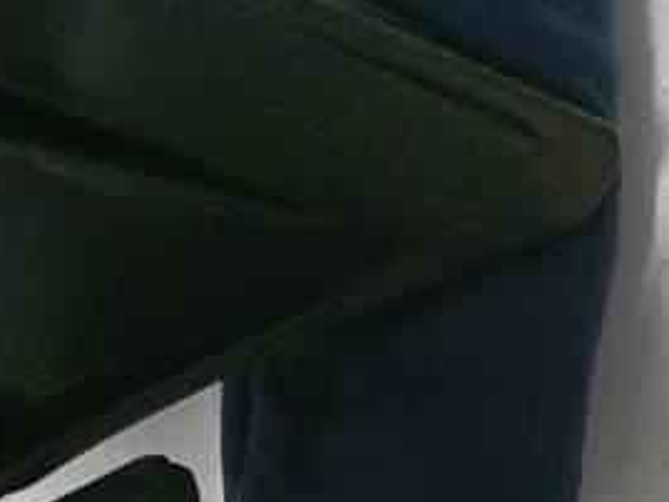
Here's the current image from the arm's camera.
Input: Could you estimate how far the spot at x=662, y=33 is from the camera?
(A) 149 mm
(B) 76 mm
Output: (A) 149 mm
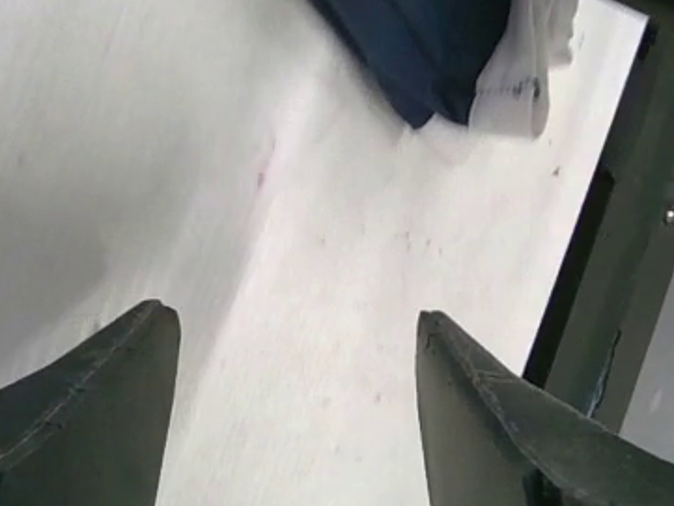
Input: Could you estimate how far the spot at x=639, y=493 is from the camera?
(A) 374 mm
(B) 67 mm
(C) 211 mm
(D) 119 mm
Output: (B) 67 mm
